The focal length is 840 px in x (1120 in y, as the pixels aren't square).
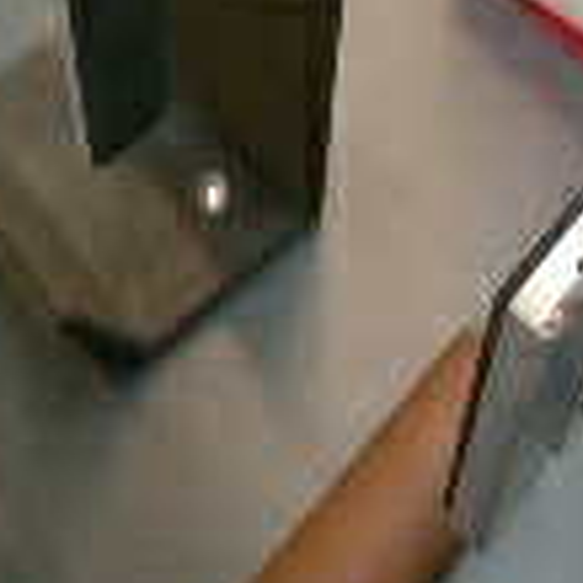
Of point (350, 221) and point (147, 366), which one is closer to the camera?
point (147, 366)

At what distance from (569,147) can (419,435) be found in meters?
0.142

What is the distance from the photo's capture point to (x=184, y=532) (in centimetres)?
23.5

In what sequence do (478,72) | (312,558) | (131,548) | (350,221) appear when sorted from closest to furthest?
(312,558) → (131,548) → (350,221) → (478,72)

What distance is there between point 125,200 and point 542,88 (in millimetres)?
171

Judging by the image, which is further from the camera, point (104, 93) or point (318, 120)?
point (318, 120)

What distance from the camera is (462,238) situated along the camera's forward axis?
303 mm

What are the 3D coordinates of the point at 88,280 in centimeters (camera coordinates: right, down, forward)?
(-6.5, -0.2, 26.6)

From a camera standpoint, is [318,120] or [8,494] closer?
[8,494]

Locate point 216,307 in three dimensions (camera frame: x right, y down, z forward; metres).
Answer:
(-0.025, 0.004, 0.279)

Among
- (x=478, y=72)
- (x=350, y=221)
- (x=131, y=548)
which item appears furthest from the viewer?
(x=478, y=72)

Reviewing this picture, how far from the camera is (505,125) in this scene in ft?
1.103

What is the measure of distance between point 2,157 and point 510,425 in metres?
0.228

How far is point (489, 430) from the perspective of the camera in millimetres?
120

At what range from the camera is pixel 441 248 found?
0.300m

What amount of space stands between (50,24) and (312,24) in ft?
0.467

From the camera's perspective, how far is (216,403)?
259mm

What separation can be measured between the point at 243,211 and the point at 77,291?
0.223 feet

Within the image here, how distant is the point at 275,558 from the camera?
214 millimetres

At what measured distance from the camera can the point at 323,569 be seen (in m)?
0.207

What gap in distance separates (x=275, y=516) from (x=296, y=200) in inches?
3.61

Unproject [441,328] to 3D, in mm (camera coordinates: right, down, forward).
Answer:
(49, 10, 281)

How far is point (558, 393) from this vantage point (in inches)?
4.36
